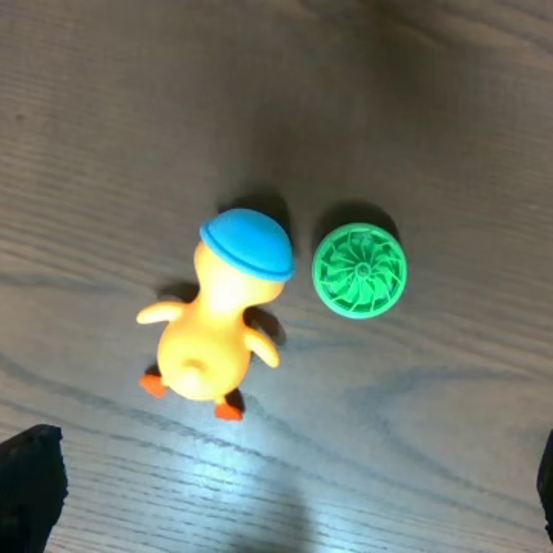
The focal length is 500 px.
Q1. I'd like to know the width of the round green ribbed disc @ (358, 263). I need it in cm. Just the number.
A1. 5.0

